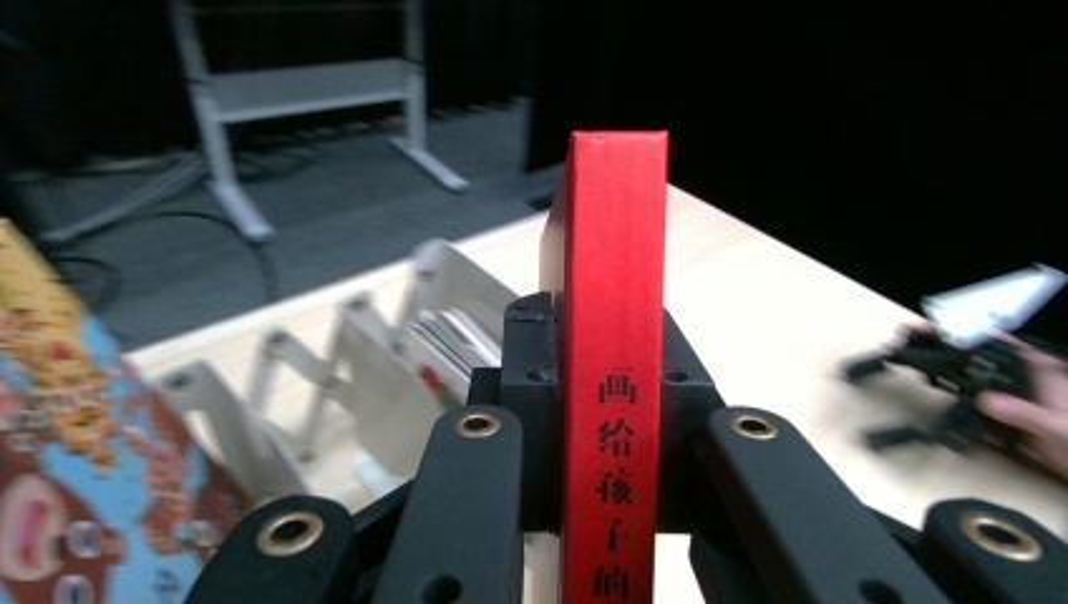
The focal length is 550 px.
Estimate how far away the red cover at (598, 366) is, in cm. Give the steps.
Actual size ≈ 1.3 cm
Endpoints: (562, 366), (660, 368)
Size in the image = √((660 - 562)² + (368 - 366)²) = 98 px
Distance from the camera = focal length · actual size / size in the image = 550 · 1.3 / 98 = 7.3 cm
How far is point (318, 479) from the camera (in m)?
0.399
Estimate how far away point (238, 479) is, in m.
0.316
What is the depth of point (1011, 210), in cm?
104.5
